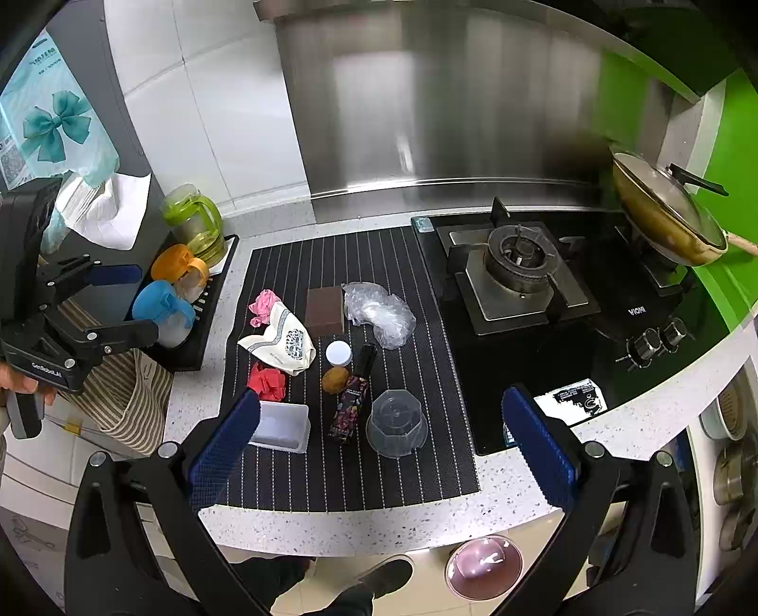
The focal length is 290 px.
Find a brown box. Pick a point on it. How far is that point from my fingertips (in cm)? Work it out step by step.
Where the fingertips would meet: at (381, 388), depth ≈ 12.9 cm
Brown box: at (325, 302), depth ≈ 38.4 cm
Ahead = object depth − fingertip depth = 38.4 − 12.9 = 25.5 cm
Right of the fingertips ≈ -7.3 cm
Down from the fingertips ≈ -4.3 cm
Total distance = √(ahead² + right² + down²) = √(25.5² + (-7.3)² + (-4.3)²) = 26.9 cm
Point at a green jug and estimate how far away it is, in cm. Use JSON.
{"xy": [193, 217], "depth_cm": 41.6}
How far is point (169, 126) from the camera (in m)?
0.33
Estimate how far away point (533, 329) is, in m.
0.35
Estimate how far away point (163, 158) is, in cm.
37.5
